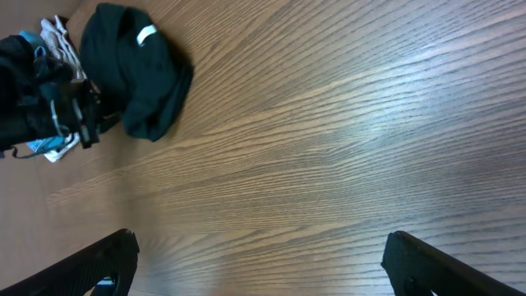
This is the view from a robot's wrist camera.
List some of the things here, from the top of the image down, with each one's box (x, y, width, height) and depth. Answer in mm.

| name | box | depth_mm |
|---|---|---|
| dark green cloth | [80, 3, 113, 138] | 436 |
| white cloth | [40, 16, 47, 63] | 624 |
| blue cloth | [20, 30, 29, 29] | 603 |

